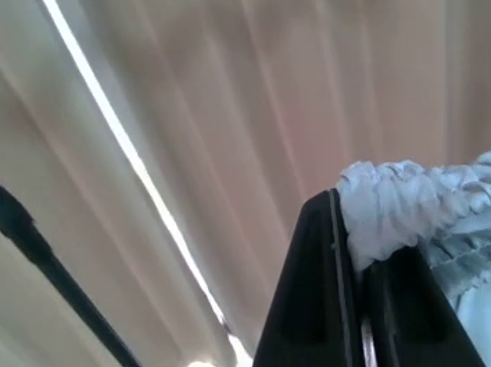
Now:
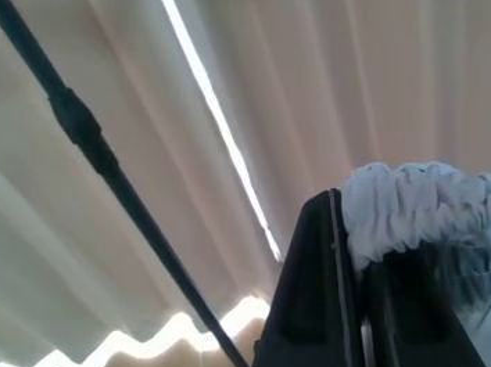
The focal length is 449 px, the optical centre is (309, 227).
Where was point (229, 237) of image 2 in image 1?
[170, 305]
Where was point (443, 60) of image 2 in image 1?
[357, 122]
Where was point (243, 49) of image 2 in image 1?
[170, 125]
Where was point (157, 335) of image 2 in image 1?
out of view
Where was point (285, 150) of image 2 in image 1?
[219, 215]
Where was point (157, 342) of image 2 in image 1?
out of view
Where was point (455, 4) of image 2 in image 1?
[361, 75]
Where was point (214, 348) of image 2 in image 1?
out of view
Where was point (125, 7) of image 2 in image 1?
[51, 95]
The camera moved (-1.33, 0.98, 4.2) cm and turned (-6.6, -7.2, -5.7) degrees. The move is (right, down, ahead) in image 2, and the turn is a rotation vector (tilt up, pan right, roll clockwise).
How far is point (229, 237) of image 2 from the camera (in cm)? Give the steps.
In image 1: (170, 305)
Lens distortion: small
Without the rotation = (170, 305) rotated by (6.6, 7.2, 5.7) degrees = (227, 240)
Disparity in y = 240 − 237 = 3 px, too small to triangulate
Depth ≈ 109.0 cm
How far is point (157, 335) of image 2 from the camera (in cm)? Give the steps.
In image 1: out of view, so can't triangulate
Depth ≈ 129.7 cm
